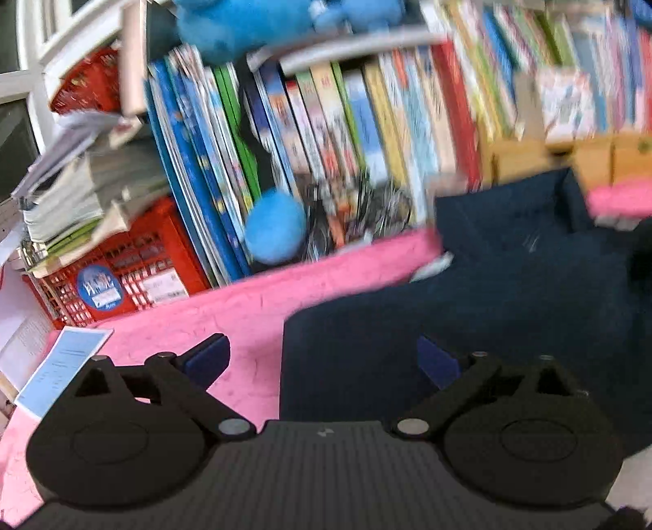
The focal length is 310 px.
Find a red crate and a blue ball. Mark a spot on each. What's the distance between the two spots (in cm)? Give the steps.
Red crate: at (157, 245), depth ~ 32.0 cm
Blue ball: at (277, 225), depth ~ 30.5 cm
Offset in the image plane ~ 15.0 cm
Depth offset = 32.0 - 30.5 = 1.5 cm
Straight-line distance = sqrt(offset in the image plane**2 + depth offset**2) = sqrt(15.0**2 + 1.5**2) = 15.1 cm
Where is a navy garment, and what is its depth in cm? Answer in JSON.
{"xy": [573, 299], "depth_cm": 14.7}
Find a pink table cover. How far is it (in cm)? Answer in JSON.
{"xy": [250, 312], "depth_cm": 29.6}
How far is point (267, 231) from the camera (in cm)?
30.5
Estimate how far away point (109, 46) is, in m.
0.232
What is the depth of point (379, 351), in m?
0.181
